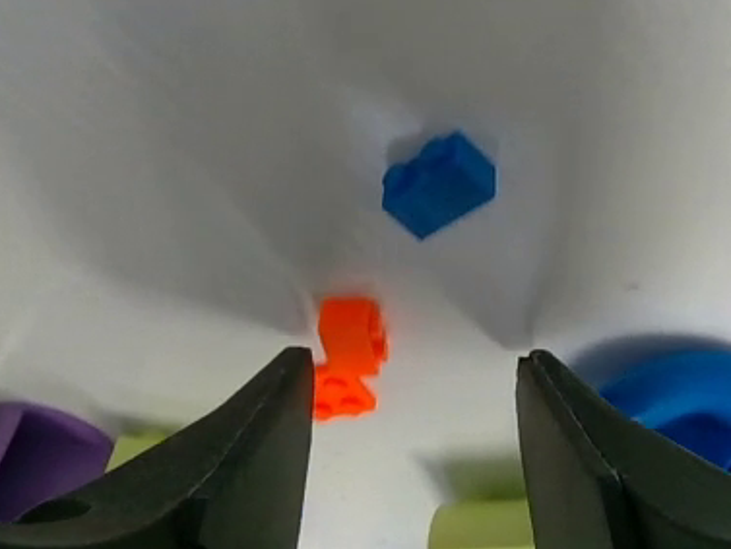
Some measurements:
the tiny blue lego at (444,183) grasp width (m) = 0.012
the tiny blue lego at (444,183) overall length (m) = 0.017
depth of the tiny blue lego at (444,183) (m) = 0.117
